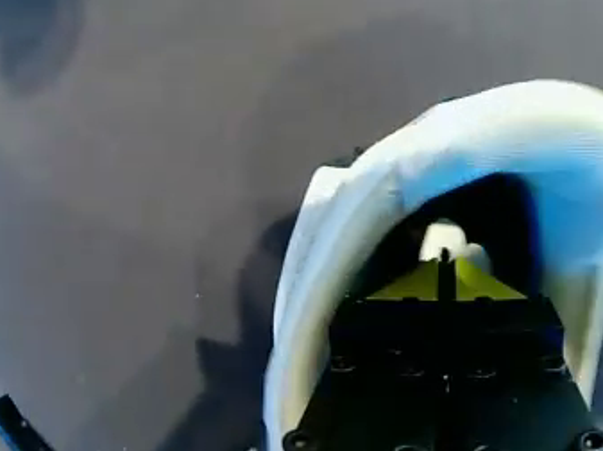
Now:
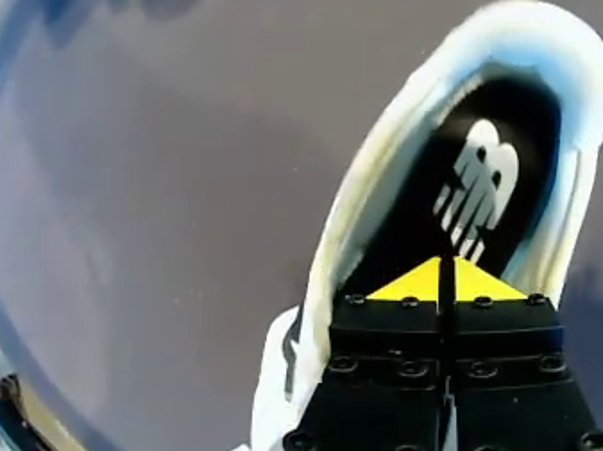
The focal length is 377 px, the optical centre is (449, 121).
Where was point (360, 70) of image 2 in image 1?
[258, 159]
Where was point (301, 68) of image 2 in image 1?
[185, 160]
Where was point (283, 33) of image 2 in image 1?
[160, 113]
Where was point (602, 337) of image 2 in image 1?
hidden
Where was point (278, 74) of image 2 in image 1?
[157, 168]
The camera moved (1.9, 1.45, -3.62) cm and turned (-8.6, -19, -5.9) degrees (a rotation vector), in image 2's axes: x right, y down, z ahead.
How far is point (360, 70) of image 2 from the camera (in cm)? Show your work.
Same point in image 1: (258, 159)
Lens distortion: too large to triangulate
Estimated depth ≈ 20.0 cm
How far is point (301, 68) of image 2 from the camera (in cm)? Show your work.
Same point in image 1: (185, 160)
Lens distortion: too large to triangulate
Estimated depth ≈ 19.7 cm
